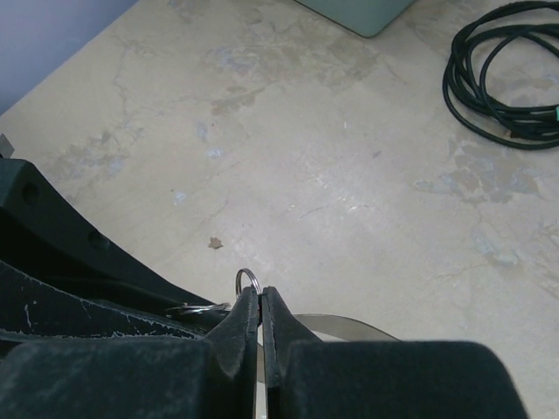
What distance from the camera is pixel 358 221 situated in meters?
0.399

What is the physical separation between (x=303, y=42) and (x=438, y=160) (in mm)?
240

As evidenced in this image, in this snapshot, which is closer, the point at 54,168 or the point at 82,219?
the point at 82,219

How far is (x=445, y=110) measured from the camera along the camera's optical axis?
43.1 centimetres

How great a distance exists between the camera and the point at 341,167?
427 millimetres

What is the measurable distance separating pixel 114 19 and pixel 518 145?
0.614 m

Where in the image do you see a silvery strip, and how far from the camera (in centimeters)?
[343,326], 36.0 centimeters

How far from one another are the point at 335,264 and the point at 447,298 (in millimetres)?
107

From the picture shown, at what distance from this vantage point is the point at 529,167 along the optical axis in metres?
0.389

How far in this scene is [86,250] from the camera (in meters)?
0.140

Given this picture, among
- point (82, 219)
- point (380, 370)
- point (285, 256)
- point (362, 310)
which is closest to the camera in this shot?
point (380, 370)

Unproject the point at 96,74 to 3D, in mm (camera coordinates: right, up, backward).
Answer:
(-275, 203, -559)

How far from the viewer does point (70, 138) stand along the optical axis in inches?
20.49

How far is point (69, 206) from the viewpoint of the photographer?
0.454 ft

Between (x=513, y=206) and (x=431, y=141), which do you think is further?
(x=431, y=141)

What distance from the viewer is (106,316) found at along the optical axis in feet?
0.447

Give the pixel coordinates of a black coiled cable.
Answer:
(535, 78)

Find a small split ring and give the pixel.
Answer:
[245, 280]

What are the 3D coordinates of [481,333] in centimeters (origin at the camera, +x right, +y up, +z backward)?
(17.9, -11.0, -33.8)

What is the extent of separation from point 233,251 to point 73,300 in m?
0.283
